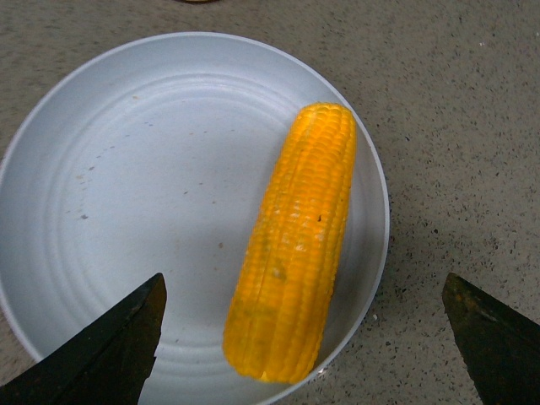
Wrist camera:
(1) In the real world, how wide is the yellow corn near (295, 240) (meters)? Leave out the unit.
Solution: 0.048
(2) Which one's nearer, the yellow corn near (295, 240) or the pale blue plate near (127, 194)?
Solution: yellow corn
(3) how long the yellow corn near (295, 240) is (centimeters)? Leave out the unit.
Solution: 14.9
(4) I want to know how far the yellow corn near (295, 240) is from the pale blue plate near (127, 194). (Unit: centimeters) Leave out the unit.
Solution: 11.5
